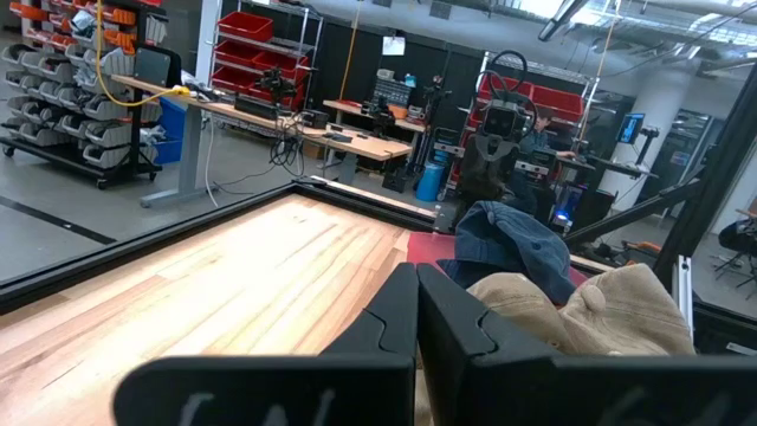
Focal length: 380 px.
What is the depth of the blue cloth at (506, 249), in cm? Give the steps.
Physical size ~ 14.8 cm
Edge pixels: (456, 241), (569, 259)
Apparent size = sqrt((569 - 456)**2 + (259 - 241)**2) = 114 px
Distance from the camera = focal length * physical size / apparent size = 380 * 14.8 / 114 = 49.3 cm
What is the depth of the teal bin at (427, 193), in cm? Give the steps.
Physical size ~ 42.8 cm
Edge pixels: (425, 200), (434, 164)
Apparent size = sqrt((434 - 425)**2 + (200 - 164)**2) = 37 px
Distance from the camera = focal length * physical size / apparent size = 380 * 42.8 / 37 = 439.6 cm
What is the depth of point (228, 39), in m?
4.838
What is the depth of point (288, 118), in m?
2.288
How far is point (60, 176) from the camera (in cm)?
269.1
